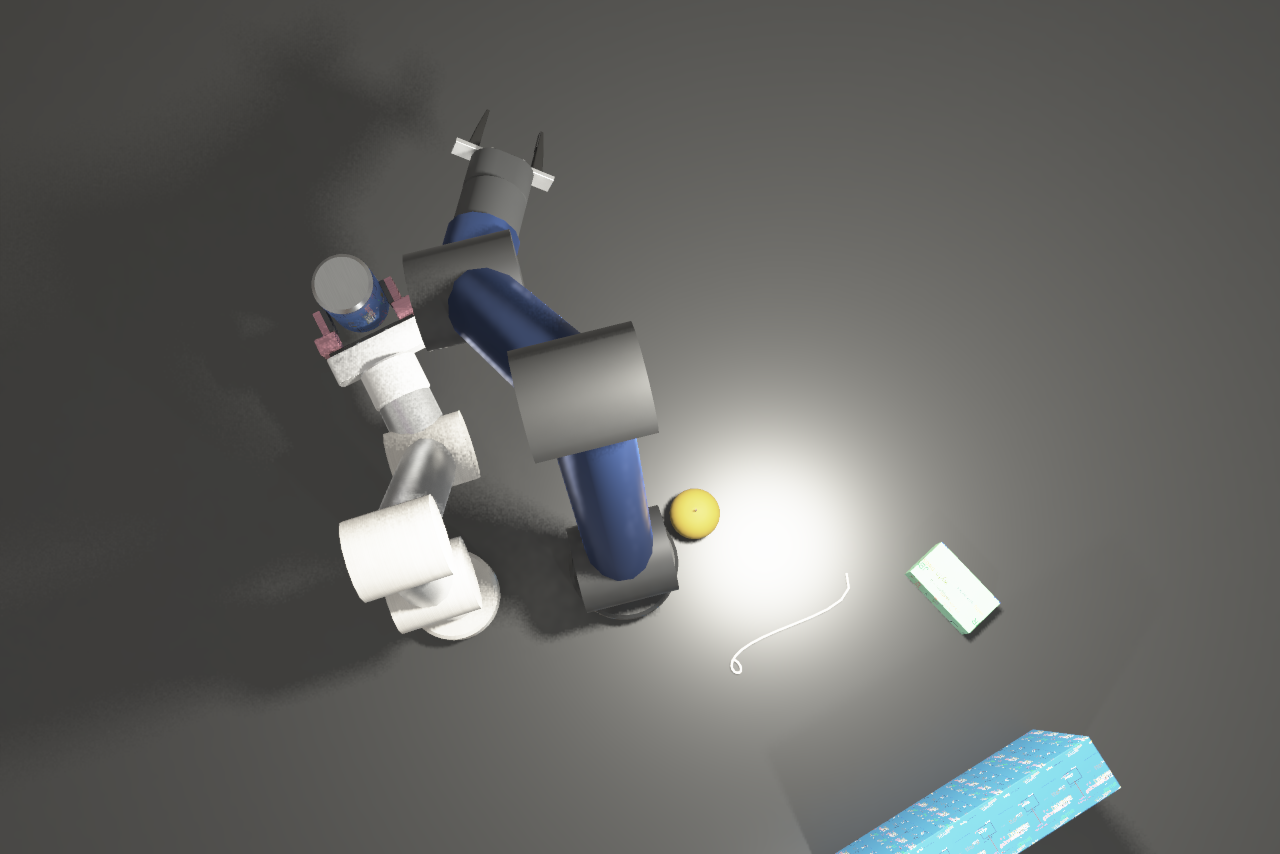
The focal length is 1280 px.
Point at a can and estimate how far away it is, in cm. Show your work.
Pixel: (350, 293)
Opposite edges: (330, 314), (371, 273)
Span in pixels = sqrt((371 - 330)**2 + (314 - 273)**2) = 58 px
True span ~ 6.2 cm
Depth = focal length * true span / span in pixels = 1280 * 6.2 / 58 = 136.8 cm
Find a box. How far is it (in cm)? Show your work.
Pixel: (952, 588)
Opposite edges: (922, 557), (982, 619)
Span in pixels = sqrt((982 - 922)**2 + (619 - 557)**2) = 86 px
True span ~ 9.9 cm
Depth = focal length * true span / span in pixels = 1280 * 9.9 / 86 = 147.3 cm
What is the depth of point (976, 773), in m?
1.441
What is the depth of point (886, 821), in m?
1.473
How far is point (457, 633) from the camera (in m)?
1.484
